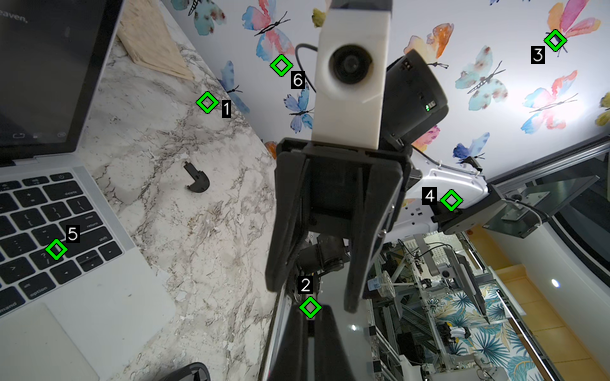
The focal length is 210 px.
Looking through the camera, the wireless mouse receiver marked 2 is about 8.6 cm away.
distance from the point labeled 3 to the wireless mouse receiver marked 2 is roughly 84.0 cm
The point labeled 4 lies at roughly 35.5 cm from the camera.
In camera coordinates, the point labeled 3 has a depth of 52.0 cm.
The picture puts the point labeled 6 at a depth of 61.3 cm.
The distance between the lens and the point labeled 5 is 20.7 cm.
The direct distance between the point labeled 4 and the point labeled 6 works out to 54.1 cm.
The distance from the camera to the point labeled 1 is 51.2 cm.
